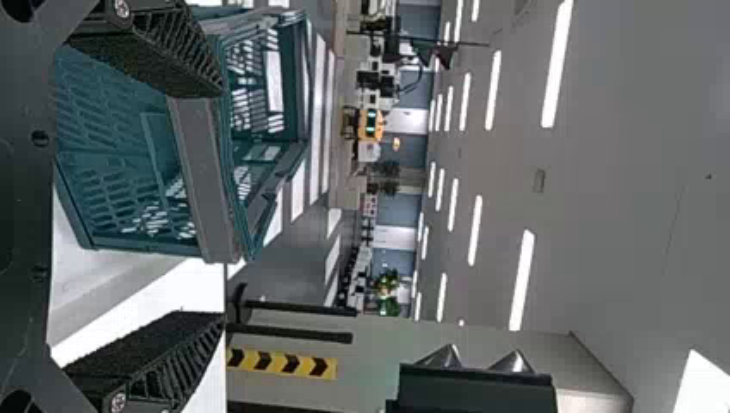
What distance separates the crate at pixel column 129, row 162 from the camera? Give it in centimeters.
about 31.1 cm
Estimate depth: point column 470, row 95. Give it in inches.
about 309.5 in
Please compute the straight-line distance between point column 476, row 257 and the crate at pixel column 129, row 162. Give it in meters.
about 6.506 m
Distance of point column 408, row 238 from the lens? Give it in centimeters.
about 1075.2 cm
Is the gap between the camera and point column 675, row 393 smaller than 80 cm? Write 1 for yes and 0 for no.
0
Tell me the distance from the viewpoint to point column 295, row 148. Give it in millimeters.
about 563 mm
